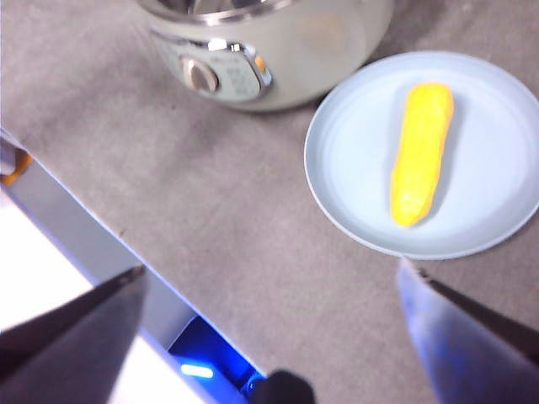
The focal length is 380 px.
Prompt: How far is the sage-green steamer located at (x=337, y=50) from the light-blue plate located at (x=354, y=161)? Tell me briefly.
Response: My estimate is 10.0cm.

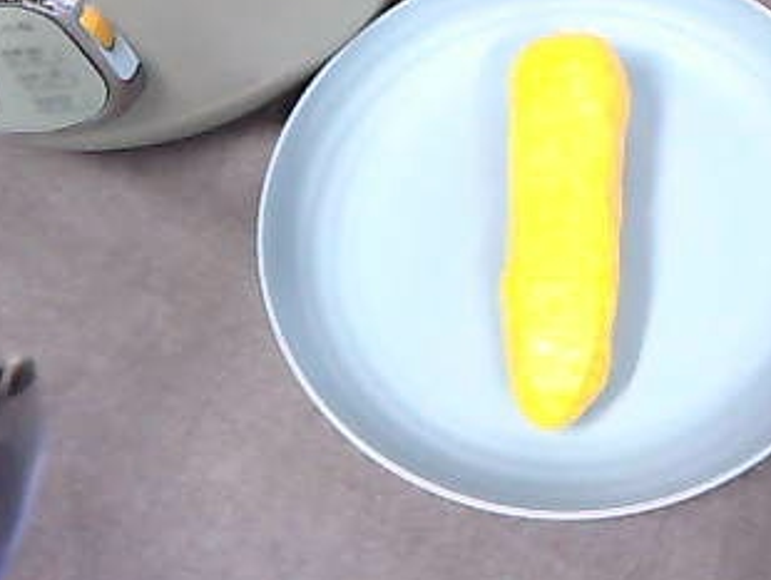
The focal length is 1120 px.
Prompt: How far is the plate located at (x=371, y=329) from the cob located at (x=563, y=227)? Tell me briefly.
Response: My estimate is 7.5cm.

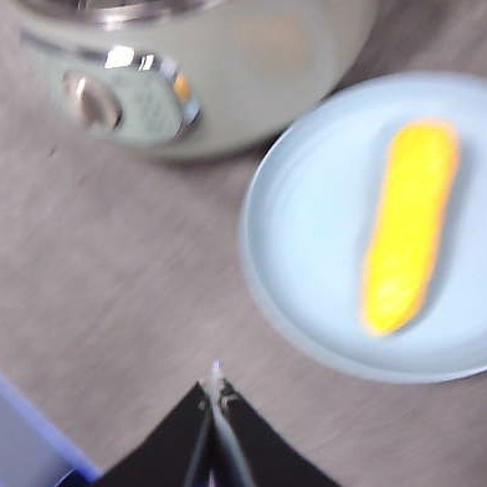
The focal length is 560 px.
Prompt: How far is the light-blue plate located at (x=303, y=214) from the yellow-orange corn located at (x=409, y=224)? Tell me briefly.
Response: My estimate is 7.5cm.

